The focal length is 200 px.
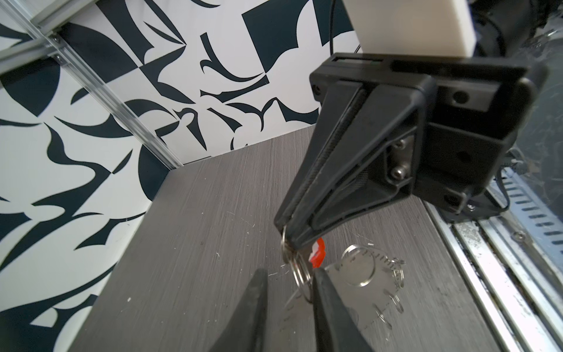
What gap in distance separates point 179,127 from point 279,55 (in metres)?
0.410

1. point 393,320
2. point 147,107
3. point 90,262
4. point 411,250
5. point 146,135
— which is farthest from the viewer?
point 146,135

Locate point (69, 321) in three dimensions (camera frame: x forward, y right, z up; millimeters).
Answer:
(418, -461, -301)

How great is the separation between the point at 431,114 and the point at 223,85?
1.958 feet

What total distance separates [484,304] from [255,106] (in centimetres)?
61.9

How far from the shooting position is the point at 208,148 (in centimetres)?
73.8

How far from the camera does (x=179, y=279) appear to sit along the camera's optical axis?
40.0cm

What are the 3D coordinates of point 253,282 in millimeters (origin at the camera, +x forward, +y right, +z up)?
(81, -14, -43)

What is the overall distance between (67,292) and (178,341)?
0.314 meters

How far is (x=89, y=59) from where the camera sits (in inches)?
21.26

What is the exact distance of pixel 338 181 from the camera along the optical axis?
0.089m

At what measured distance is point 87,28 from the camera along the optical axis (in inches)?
19.38

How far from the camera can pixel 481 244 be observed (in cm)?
26.5

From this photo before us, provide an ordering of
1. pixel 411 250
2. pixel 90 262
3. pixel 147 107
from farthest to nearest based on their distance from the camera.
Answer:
pixel 147 107 → pixel 90 262 → pixel 411 250

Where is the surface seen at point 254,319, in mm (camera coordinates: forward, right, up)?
(66, -11, -47)

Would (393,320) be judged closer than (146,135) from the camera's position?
Yes

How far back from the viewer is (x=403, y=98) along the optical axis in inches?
3.11

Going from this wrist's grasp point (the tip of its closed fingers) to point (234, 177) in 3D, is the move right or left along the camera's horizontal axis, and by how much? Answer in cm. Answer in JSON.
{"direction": "left", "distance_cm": 14.9}

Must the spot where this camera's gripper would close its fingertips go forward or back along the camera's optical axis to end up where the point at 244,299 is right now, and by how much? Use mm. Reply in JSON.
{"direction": "back", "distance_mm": 24}

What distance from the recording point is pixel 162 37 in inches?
19.94

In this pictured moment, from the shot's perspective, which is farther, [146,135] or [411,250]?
[146,135]

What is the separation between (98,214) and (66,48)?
413 millimetres

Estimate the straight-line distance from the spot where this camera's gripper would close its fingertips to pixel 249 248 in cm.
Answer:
31.8

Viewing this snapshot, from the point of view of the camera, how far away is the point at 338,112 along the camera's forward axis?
96 millimetres

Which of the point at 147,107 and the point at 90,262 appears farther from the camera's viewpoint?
the point at 147,107

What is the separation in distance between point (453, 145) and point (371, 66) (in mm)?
52

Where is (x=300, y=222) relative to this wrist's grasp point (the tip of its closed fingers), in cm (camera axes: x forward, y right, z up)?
(-0.9, 0.6, 2.9)
